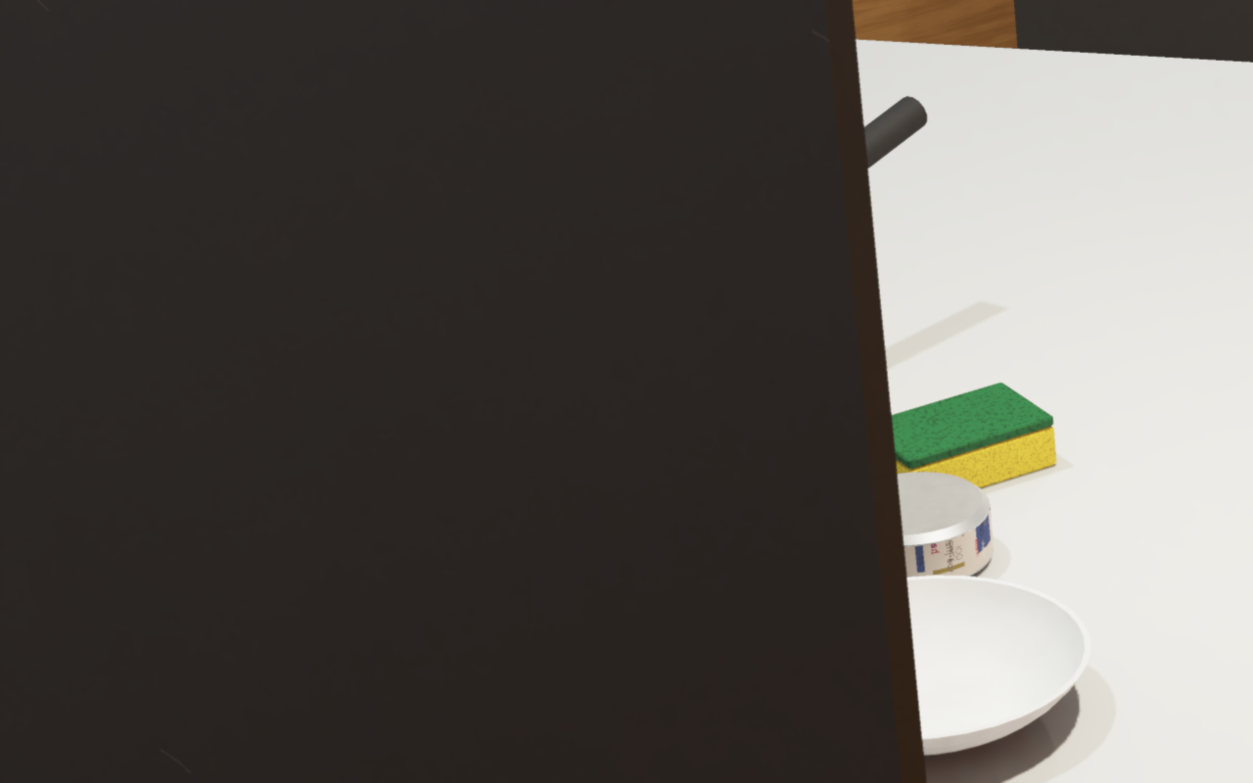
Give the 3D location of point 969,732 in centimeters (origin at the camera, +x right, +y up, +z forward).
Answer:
(16.6, -16.5, 184.9)

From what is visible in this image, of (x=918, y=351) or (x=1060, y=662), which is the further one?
(x=918, y=351)

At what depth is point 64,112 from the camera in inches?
54.26

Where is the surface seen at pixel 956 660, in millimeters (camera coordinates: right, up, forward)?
(171, -139, 1975)

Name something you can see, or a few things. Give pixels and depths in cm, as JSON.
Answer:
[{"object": "sponge", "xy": [976, 437], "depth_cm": 215.3}]

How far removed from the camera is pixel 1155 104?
2688mm

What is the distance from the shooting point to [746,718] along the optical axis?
1.350 metres

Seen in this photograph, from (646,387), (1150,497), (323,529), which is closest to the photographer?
(646,387)

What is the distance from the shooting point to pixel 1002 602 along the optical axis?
1983 millimetres

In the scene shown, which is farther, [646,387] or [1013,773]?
[1013,773]

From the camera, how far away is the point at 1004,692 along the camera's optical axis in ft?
6.360

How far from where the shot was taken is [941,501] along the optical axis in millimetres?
2075

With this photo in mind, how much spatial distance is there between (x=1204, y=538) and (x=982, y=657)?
0.581 ft

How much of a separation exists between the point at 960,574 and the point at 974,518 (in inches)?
1.22

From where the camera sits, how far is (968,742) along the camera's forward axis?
185.9 centimetres

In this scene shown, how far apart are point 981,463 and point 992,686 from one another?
9.36 inches

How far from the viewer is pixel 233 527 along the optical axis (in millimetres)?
1425

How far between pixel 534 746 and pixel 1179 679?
622 mm
